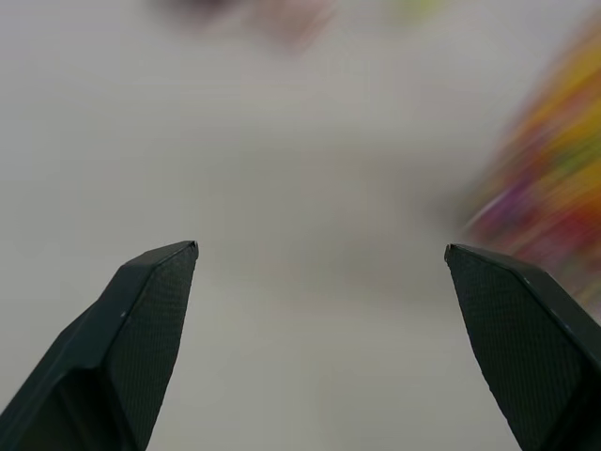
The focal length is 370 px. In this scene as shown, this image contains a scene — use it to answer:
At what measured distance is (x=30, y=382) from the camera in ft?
0.180

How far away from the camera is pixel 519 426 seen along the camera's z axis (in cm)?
7.1

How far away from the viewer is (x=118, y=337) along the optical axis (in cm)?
6.0

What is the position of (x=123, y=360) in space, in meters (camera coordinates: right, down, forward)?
(-0.030, 0.022, 0.061)

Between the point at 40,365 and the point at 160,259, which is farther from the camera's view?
the point at 160,259

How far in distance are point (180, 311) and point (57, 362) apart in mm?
36

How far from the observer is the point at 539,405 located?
0.066 m

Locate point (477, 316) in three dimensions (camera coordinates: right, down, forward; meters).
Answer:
(0.043, 0.022, 0.089)

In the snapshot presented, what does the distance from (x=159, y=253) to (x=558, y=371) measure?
8.3cm

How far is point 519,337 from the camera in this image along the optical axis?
72mm

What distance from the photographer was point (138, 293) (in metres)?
0.068

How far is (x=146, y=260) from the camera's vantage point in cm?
7.9

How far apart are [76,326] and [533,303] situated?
8.2cm

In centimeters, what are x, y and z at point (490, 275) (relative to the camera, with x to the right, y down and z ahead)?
(4.3, 1.1, 8.2)

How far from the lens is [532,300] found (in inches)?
2.67

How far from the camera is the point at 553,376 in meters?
0.063
